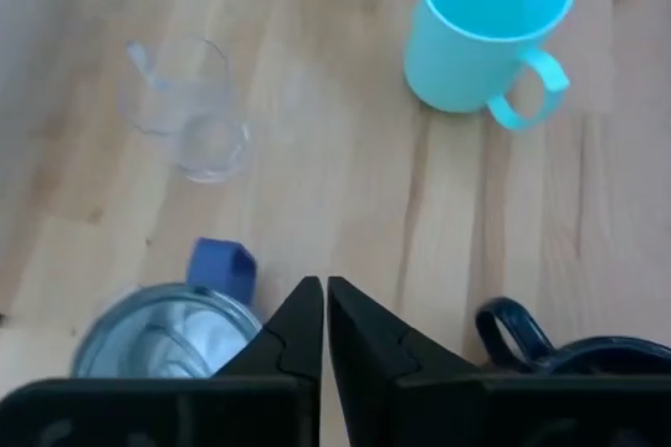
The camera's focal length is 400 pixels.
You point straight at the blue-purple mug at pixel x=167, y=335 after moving seven centimetres to the left and six centimetres down.
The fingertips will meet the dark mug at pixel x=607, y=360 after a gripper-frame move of fourteen centimetres to the right, seven centimetres down and six centimetres forward.
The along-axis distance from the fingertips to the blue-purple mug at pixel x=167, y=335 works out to six centimetres.
